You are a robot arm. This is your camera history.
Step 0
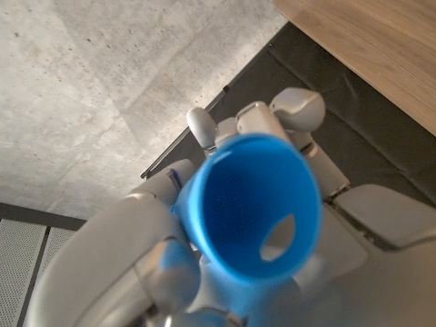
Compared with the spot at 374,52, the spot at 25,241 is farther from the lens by 735mm.
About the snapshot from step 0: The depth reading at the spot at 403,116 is 387mm.
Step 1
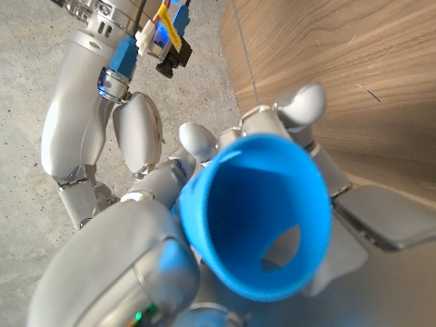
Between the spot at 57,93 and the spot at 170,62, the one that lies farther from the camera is the spot at 170,62.
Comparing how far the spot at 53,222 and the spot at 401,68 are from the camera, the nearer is the spot at 401,68.
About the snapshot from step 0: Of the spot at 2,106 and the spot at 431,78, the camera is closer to the spot at 431,78.
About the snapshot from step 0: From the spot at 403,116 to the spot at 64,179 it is 1387mm.
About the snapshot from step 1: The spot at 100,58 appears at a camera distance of 171mm.
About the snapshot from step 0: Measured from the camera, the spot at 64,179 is 1121mm away.
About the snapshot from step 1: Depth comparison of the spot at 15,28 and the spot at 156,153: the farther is the spot at 15,28.
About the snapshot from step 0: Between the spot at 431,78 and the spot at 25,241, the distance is 1601mm.
